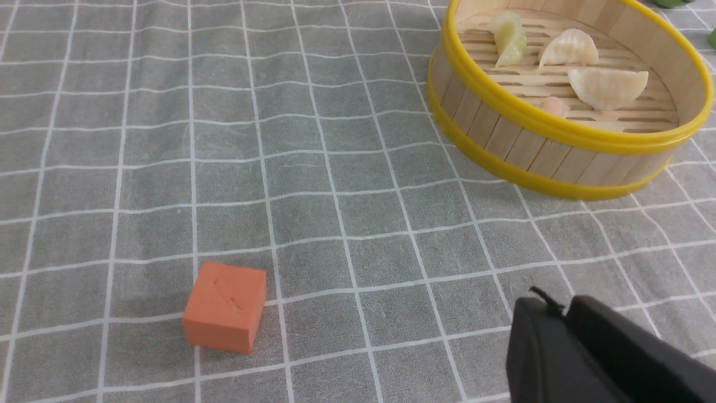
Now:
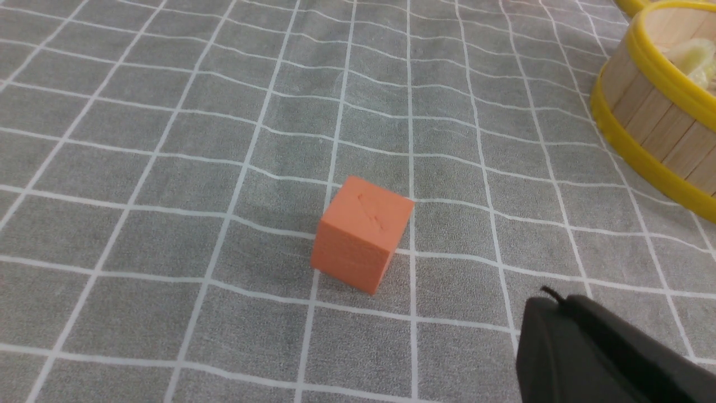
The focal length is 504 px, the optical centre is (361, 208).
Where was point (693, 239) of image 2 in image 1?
[516, 212]
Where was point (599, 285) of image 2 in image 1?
[438, 282]
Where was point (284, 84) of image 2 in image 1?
[133, 154]
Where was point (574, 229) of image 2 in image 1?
[416, 233]
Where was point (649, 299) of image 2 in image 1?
[479, 283]
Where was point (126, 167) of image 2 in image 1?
[1, 295]
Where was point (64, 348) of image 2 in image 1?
out of view
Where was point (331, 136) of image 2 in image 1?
[188, 202]
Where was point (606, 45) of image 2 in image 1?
[440, 15]
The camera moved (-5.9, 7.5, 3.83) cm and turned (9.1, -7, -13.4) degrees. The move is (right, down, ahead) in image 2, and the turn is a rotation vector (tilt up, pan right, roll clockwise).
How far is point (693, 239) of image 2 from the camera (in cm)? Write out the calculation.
In image 1: (516, 212)
Lens distortion: small
With the camera's turn undone = (516, 212) rotated by (-9.1, 7, 13.4) degrees = (575, 340)
Parallax in x = 575 - 693 = -118 px
Pixels from centre = 575 - 361 = 214 px
Depth = (focal length * move right - pixels from centre * move ahead) / parallax = (504 * (-5.9) - 214 * 3.83) / (-118) = (-2973.6 - 819.62) / (-118) = -3793.22 / (-118) = 32.1 cm
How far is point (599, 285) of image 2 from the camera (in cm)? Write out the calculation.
In image 1: (438, 282)
Lens distortion: small
With the camera's turn undone = (438, 282) rotated by (-9.1, 7, 13.4) degrees = (476, 393)
Parallax in x = 476 - 599 = -123 px
Pixels from centre = 476 - 361 = 115 px
Depth = (focal length * move right - pixels from centre * move ahead) / parallax = (504 * (-5.9) - 115 * 3.83) / (-123) = (-2973.6 - 440.45) / (-123) = -3414.05 / (-123) = 27.8 cm
